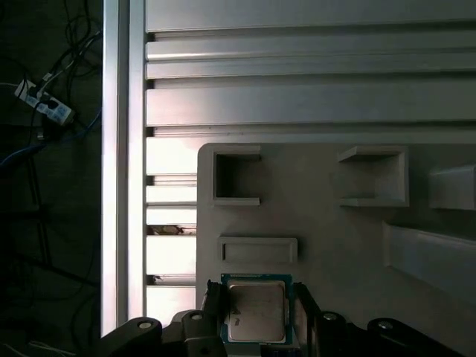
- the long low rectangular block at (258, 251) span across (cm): 1.9
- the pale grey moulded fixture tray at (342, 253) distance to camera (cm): 22.1
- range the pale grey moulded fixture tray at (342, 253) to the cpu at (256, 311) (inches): 4.0
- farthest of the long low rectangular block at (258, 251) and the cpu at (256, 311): long low rectangular block
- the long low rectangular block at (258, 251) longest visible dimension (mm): 56
